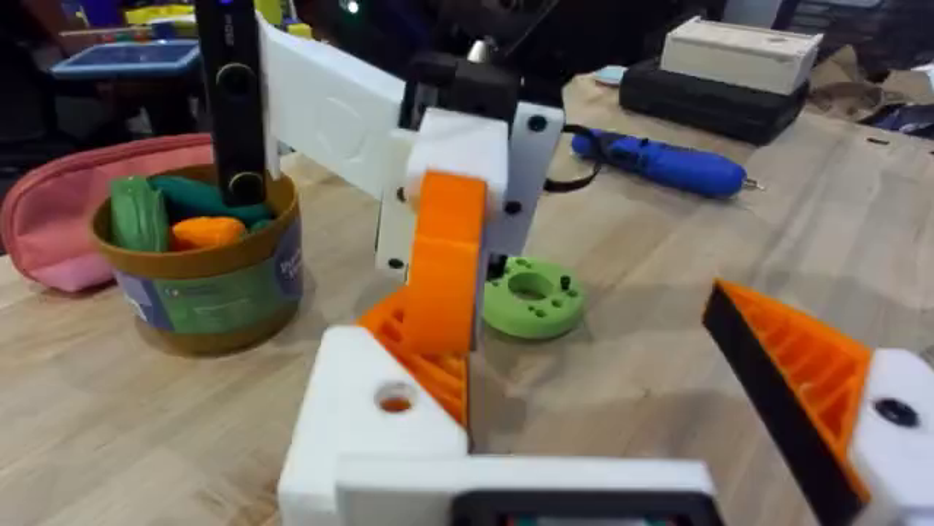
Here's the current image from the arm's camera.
Measure the width of the blue screwdriver seen at (698,173) from the image. Roughly is fine. Answer in a sentence. -> In reality, the blue screwdriver seen at (698,173) is 0.04 m wide.
Determine the length of the blue screwdriver seen at (698,173). Roughly is fine. Answer in a sentence. -> The span of the blue screwdriver seen at (698,173) along its longest direction is 0.23 m.
How far from the camera would you say the blue screwdriver seen at (698,173) is? Roughly is fine. Answer in a sentence. -> Relative to the camera, the blue screwdriver seen at (698,173) sits at a depth of 0.59 m.
